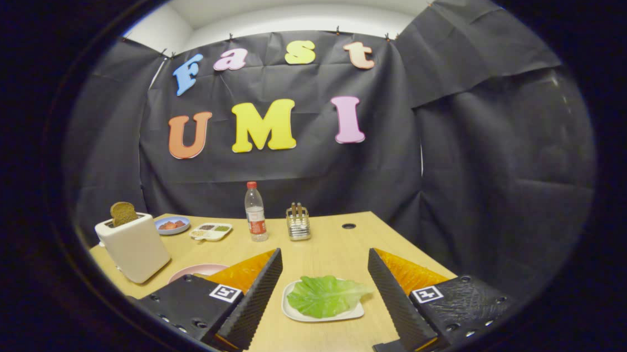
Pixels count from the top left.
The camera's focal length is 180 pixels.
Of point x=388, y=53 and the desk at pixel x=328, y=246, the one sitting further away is point x=388, y=53.
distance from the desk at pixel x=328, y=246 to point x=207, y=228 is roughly 50 centimeters
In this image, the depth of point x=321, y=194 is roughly 97 centimeters.
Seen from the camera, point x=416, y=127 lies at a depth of 90 centimeters.
